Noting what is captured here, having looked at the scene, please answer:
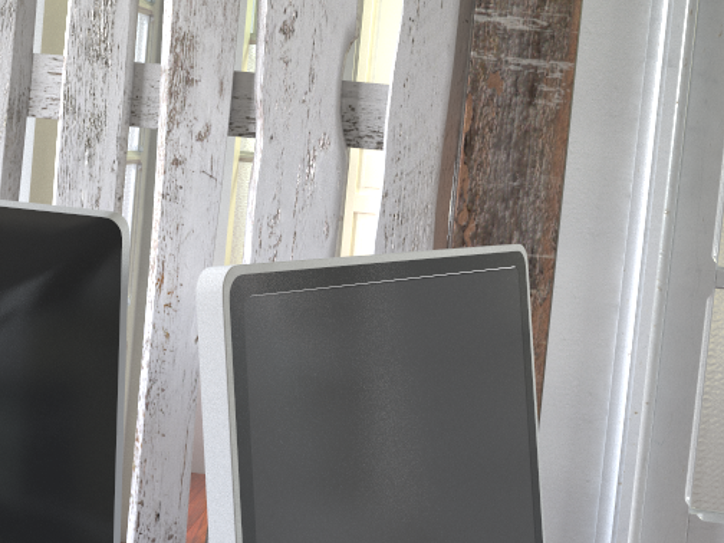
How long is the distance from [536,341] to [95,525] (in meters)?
1.15

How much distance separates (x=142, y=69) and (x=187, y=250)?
342mm

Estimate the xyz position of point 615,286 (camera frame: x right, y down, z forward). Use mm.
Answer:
(435, 25, 2195)

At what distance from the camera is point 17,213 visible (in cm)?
115

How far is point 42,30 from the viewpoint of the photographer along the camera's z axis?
8.46ft

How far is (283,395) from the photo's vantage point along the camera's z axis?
34.7 inches

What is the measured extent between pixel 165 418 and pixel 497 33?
36.3 inches

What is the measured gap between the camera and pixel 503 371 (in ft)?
3.88

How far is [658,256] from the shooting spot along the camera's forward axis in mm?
2161

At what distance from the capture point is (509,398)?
119cm

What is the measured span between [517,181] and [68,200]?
823mm

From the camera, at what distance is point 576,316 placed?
7.24 feet

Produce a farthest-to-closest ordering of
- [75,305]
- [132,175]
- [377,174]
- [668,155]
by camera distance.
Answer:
[377,174] → [132,175] → [668,155] → [75,305]

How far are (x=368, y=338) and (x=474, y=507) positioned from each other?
229 millimetres

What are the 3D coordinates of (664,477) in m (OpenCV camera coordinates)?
(0.53, 0.36, 2.26)

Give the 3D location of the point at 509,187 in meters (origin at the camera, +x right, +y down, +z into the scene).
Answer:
(0.25, -0.15, 2.20)

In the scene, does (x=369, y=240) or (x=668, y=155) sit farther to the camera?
(x=369, y=240)

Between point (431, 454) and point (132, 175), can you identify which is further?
point (132, 175)

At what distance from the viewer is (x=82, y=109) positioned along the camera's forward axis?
7.59ft

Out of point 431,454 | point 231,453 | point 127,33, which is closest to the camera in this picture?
point 231,453

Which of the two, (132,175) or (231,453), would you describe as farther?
(132,175)

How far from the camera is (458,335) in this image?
1108mm

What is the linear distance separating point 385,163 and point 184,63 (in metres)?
0.41
